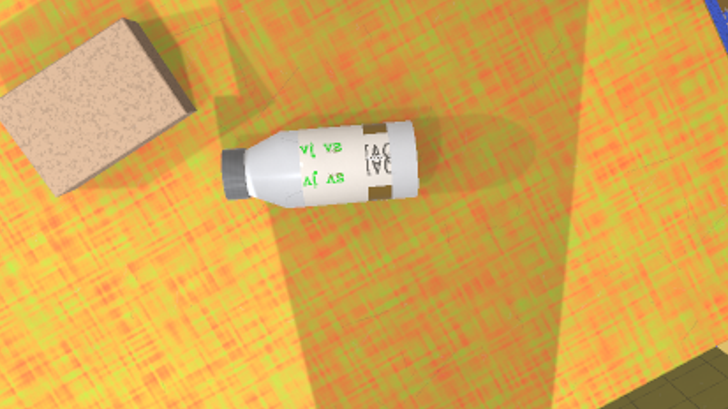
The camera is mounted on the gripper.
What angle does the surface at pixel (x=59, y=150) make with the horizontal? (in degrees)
0 deg.
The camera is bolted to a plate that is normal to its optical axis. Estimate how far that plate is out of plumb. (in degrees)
81 deg.
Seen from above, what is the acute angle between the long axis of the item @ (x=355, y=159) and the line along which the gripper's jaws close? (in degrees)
4 deg.
